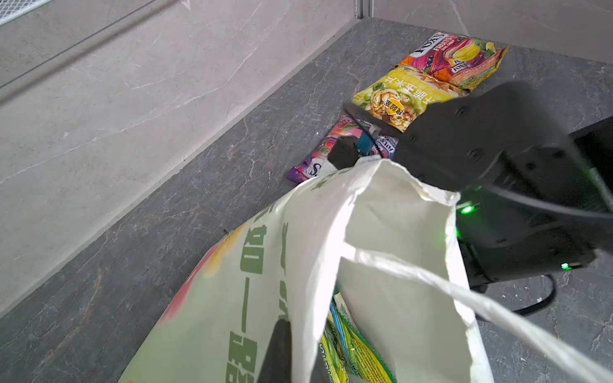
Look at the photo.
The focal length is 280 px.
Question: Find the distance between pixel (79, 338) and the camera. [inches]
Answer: Estimated at 14.2 in.

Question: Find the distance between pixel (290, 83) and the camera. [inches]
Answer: Estimated at 23.3 in.

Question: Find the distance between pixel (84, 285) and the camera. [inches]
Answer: Estimated at 15.9 in.

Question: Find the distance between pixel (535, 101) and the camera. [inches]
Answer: Estimated at 5.1 in.

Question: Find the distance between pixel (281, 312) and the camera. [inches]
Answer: Estimated at 4.1 in.

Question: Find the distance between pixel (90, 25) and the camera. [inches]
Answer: Estimated at 13.7 in.

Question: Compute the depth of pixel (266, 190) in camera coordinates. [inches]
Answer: 17.4 in from the camera.

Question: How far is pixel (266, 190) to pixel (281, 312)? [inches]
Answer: About 13.7 in apart.

